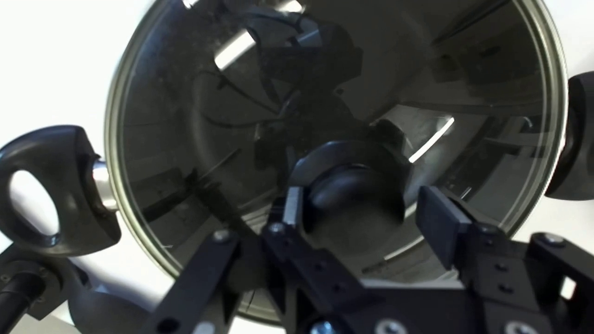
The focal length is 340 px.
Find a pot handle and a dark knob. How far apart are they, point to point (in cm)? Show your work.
Pot handle: at (55, 195), depth ≈ 20.1 cm
Dark knob: at (355, 192), depth ≈ 14.9 cm
Difference across the image ≈ 16.8 cm
Depth difference = 20.1 - 14.9 = 5.2 cm
Straight-line distance = √(difference across the image² + depth difference²) = √(16.8² + 5.2²) = 17.6 cm
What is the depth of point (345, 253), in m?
0.161
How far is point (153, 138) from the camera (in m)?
0.187
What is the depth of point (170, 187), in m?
0.199
